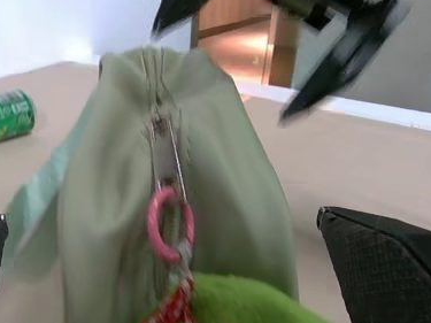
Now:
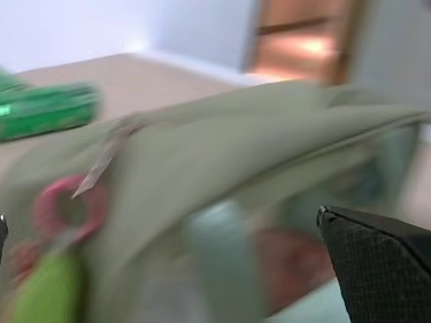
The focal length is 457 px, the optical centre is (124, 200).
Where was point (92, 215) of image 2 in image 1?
moved
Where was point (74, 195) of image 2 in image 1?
moved
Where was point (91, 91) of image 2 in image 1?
[29, 99]
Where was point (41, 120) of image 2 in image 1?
out of view
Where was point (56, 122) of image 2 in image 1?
out of view
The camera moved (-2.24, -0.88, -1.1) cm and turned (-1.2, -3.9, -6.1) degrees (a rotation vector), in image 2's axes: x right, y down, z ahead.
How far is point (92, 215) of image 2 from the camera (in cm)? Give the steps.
In image 1: it moved, so can't triangulate
Depth ≈ 15.4 cm
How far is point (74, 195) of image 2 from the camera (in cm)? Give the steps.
In image 1: it moved, so can't triangulate
Depth ≈ 15.5 cm
